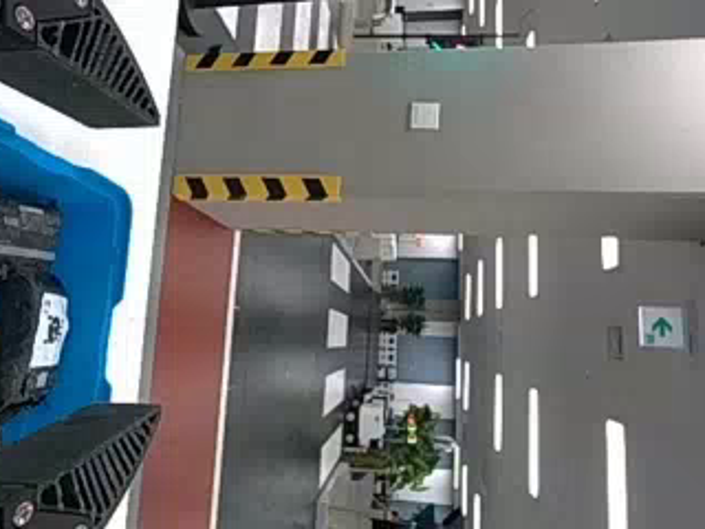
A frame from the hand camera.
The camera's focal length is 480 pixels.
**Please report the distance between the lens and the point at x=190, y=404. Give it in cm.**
The depth is 272.1 centimeters.

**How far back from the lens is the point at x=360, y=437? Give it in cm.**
Roughly 865.5 centimeters.

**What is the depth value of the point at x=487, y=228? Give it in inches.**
About 105.0 inches.

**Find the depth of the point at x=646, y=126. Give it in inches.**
Its depth is about 79.2 inches.

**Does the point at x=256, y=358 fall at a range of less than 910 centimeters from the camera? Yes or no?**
Yes

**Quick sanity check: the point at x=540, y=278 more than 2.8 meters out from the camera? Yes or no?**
Yes

